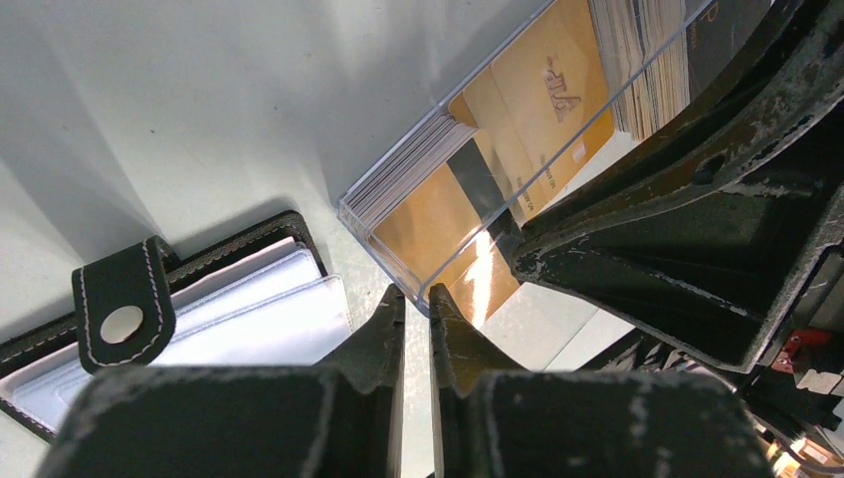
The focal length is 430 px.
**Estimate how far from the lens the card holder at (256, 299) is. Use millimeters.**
153 millimetres.

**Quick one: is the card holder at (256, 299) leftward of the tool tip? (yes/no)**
Yes.

